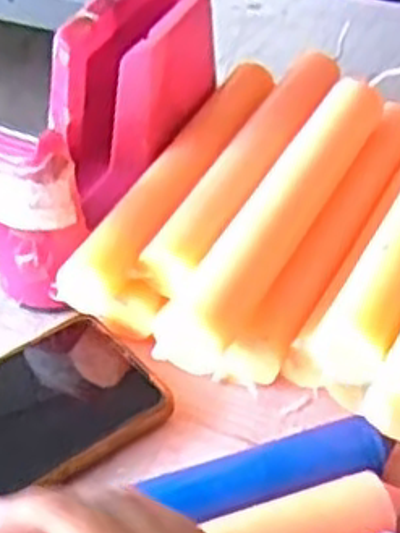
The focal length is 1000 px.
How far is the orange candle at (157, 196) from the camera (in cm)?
52.2
